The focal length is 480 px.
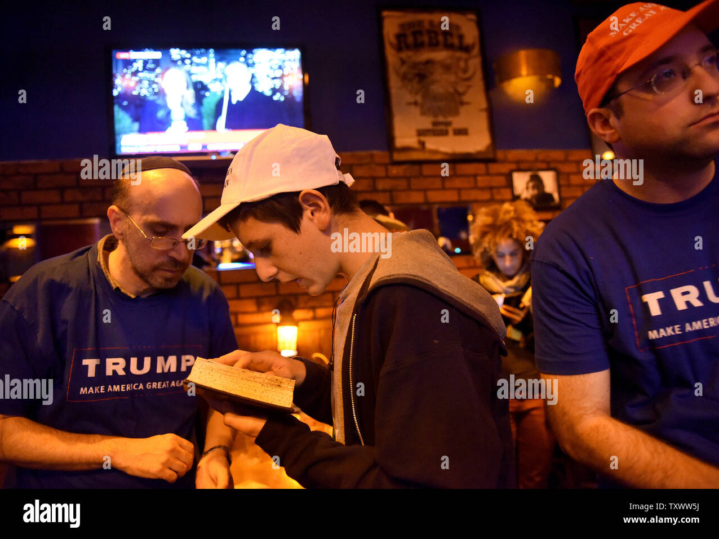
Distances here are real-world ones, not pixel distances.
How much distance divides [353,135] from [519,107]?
1.43 m

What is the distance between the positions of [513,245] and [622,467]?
199cm

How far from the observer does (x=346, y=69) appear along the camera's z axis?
3661 mm

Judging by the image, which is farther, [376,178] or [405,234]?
[376,178]

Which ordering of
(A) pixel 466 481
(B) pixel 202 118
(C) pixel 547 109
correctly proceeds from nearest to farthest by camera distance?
(A) pixel 466 481 → (B) pixel 202 118 → (C) pixel 547 109

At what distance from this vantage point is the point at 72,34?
3390 millimetres

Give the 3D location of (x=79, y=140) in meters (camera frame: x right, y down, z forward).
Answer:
(-1.95, -0.90, 3.33)

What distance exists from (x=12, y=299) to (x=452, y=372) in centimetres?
137

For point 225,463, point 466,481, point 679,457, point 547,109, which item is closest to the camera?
point 466,481

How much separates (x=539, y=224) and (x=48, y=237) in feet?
10.9

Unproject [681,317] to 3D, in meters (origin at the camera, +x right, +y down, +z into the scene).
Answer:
(0.74, 0.11, 1.09)

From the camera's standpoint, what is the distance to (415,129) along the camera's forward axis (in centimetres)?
366

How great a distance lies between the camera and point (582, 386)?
1.13m

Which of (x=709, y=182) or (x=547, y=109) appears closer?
(x=709, y=182)

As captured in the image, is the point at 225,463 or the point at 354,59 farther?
the point at 354,59

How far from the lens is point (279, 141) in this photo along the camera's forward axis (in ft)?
3.73

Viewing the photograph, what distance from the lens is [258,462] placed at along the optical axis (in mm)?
2330

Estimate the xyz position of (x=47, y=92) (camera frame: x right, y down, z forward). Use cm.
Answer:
(-218, -124, 333)

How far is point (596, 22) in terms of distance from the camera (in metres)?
4.04

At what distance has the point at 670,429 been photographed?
40.8 inches

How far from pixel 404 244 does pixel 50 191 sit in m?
3.17

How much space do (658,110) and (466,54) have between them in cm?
300

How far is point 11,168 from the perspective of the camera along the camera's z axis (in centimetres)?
324
